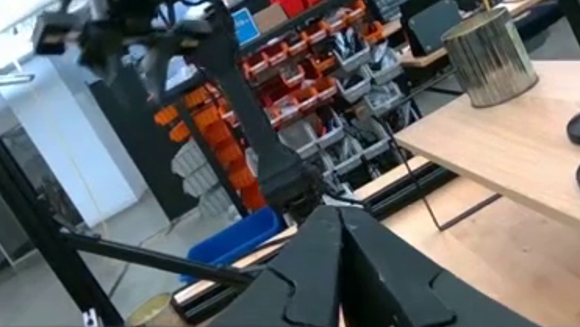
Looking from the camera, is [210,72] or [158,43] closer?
[158,43]

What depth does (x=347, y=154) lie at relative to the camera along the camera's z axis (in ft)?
7.977

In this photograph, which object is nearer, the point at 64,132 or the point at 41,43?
the point at 41,43

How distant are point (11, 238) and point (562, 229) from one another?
4.594 meters

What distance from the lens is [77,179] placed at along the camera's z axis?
4.299 meters

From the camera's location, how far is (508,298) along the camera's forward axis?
1.636 ft

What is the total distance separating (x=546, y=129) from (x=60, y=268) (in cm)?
69.3

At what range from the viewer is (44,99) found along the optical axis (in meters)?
4.177

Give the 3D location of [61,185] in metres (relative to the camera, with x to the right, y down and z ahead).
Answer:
(-1.953, 0.186, 4.297)

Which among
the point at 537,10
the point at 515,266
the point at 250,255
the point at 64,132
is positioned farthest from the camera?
the point at 64,132

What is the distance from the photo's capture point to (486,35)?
53.8cm

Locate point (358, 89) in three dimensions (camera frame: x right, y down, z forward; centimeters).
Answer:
(31.9, -34.4, 234.9)

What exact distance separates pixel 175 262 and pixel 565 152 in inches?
23.49

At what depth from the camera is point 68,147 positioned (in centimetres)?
425.2

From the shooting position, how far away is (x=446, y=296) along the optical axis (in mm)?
66

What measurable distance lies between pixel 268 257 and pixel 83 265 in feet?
0.974

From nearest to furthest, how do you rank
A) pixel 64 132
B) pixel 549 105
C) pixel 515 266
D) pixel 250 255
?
1. pixel 549 105
2. pixel 515 266
3. pixel 250 255
4. pixel 64 132

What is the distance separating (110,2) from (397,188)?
20.94 inches

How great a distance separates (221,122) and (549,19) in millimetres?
1941

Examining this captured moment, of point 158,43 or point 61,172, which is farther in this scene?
point 61,172

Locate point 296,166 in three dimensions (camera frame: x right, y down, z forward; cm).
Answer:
(0.9, 0.4, 76.9)

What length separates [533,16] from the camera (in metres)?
2.827

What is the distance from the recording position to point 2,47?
3982 millimetres
